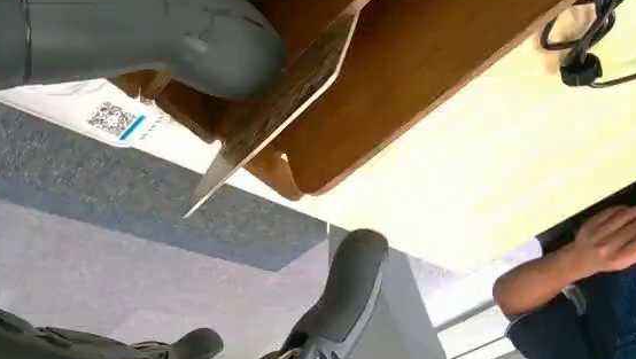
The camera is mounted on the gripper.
How much more distant from the viewpoint is pixel [277, 228] than pixel [509, 103]?
=> 1499mm.
Of the box located at [429, 55] and pixel [518, 189], which sits deeper in the scene?
=> Pixel [518, 189].
Pixel [51, 318] — depth?
=> 1989mm.
What is the distance between the camera and pixel [518, 301]?
=> 780mm.
What's the camera's distance to pixel [485, 54]?
=> 136mm.
